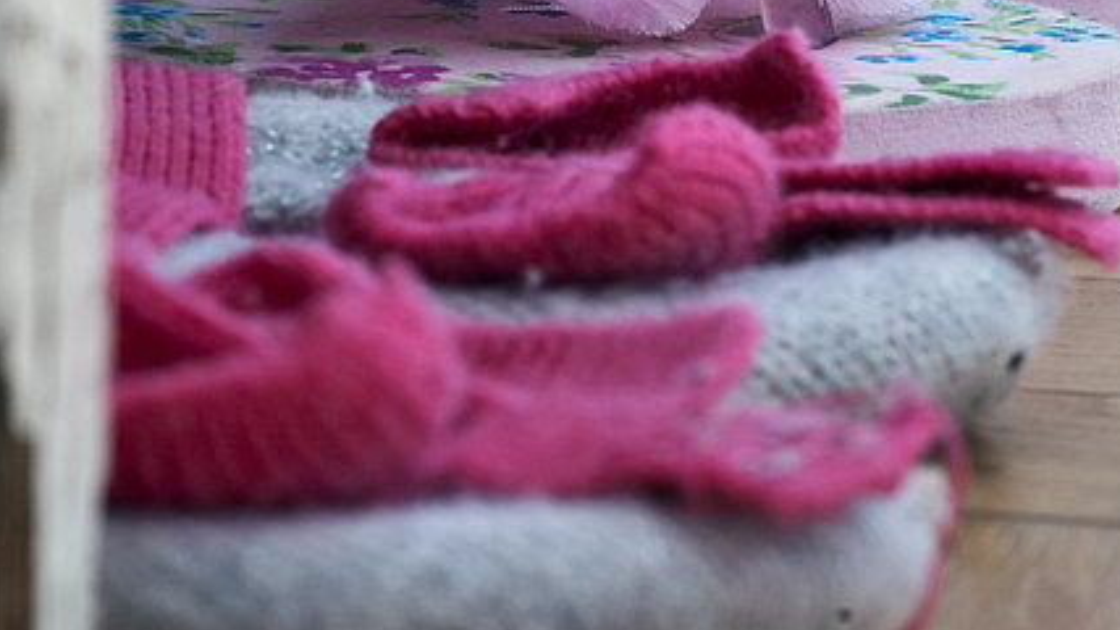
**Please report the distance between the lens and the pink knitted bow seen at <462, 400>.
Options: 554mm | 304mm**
554mm

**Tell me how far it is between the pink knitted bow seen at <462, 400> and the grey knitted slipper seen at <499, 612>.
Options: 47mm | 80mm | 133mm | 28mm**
28mm

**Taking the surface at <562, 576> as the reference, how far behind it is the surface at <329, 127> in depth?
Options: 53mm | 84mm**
84mm

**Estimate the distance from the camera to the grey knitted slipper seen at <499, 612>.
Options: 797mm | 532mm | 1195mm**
532mm

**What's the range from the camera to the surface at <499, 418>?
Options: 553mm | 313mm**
553mm

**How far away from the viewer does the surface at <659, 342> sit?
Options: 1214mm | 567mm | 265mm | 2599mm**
567mm

